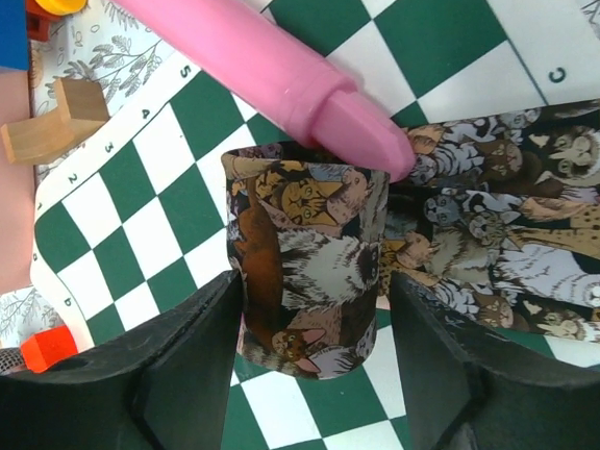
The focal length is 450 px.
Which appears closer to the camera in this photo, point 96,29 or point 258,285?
point 258,285

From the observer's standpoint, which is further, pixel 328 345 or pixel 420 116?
pixel 420 116

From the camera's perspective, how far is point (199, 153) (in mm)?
231

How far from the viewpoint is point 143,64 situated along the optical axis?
9.79 inches

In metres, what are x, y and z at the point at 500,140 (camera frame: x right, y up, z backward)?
(0.068, 0.029, -0.147)

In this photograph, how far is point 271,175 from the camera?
0.12 metres

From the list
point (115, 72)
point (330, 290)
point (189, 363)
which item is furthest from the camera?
point (115, 72)

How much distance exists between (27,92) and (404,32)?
0.853 ft

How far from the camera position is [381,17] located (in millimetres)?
171

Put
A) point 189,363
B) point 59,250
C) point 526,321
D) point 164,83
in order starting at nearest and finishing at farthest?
point 189,363, point 526,321, point 164,83, point 59,250

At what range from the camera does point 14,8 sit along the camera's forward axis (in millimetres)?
248

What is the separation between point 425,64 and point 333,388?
0.471 ft

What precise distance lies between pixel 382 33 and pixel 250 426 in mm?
199

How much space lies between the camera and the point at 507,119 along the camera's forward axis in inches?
5.75

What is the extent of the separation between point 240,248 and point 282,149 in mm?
61

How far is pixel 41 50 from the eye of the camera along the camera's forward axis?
0.30 m

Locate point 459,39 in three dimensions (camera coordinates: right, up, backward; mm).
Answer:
(57, 66, -156)

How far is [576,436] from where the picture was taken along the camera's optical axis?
4.3 cm

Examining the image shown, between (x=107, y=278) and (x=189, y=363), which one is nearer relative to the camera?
(x=189, y=363)

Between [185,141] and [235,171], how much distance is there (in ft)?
0.37

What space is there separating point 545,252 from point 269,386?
147 mm

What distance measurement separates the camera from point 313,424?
21.2 centimetres

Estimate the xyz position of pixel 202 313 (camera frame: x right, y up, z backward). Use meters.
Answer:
(-0.022, -0.020, -0.103)
